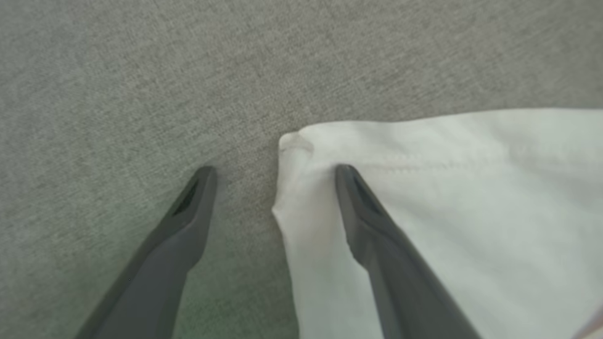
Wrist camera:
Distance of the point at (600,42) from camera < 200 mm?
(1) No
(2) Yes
2
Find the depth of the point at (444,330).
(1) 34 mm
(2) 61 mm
2
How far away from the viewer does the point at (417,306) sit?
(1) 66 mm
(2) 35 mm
1
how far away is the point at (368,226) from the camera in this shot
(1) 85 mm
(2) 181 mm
1
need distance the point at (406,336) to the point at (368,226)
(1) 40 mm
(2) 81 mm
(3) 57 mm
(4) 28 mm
4
